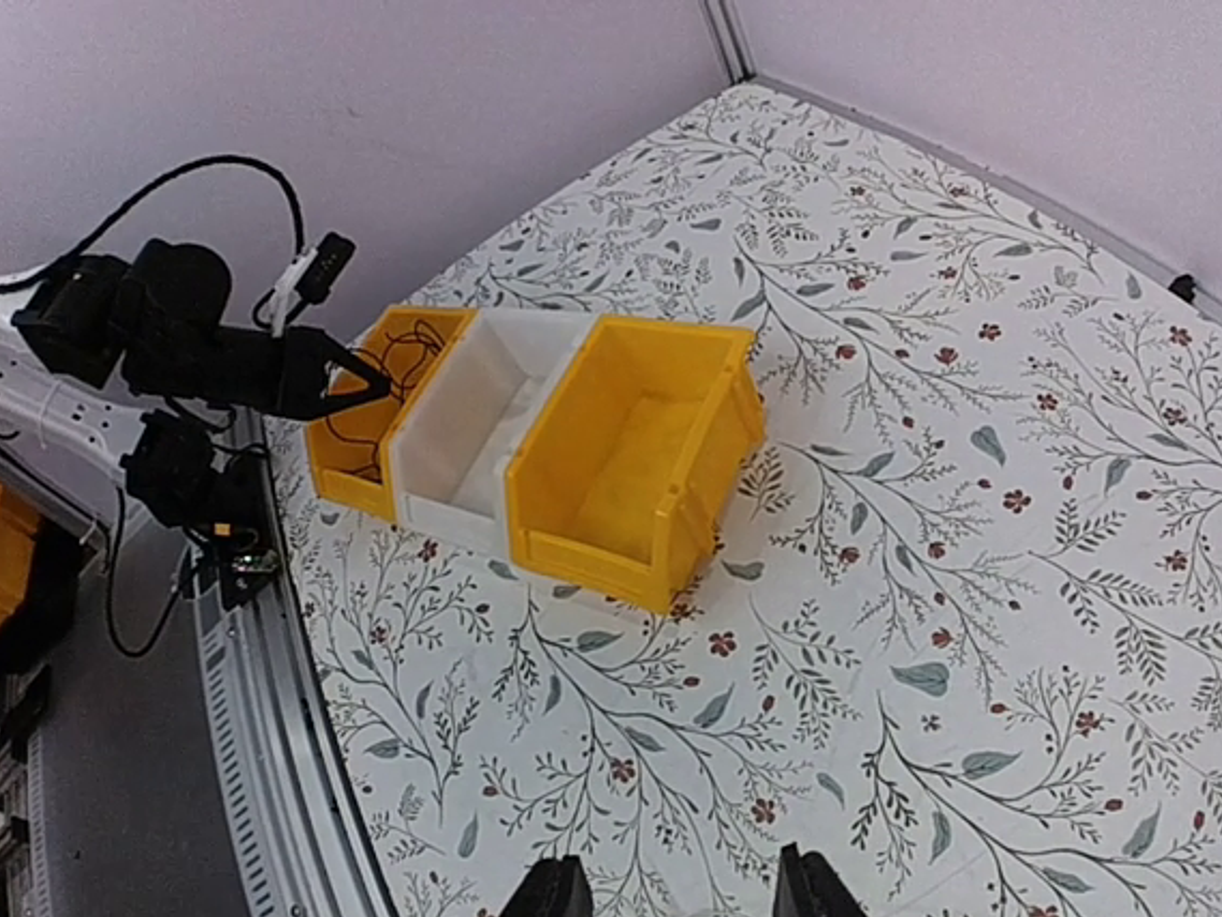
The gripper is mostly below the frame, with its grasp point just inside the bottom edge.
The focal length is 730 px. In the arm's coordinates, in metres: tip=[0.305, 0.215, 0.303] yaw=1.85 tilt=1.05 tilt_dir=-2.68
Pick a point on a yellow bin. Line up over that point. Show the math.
Yellow bin: at (623, 473)
Going straight down, the gripper lands at: (856, 909)
Error right in the image ≈ -0.126 m
Error up in the image ≈ 0.300 m
Image right, in the arm's axes = (cos(yaw), sin(yaw)) = (cos(1.85), sin(1.85)) = (-0.276, 0.961)
Image up, in the arm's axes = (-sin(yaw), cos(yaw)) = (-0.961, -0.276)
Move = error right × image right + error up × image up = -0.126 × (-0.276, 0.961) + 0.300 × (-0.961, -0.276) = (-0.254, -0.204) m
Target = tip + move = (0.305, 0.215) + (-0.254, -0.204) = (0.051, 0.011) m
Length of the move = √((-0.254)² + (-0.204)²) = 0.326 m
Lined up already (within 0.02 m)? 0.326 ≥ 0.02, so no
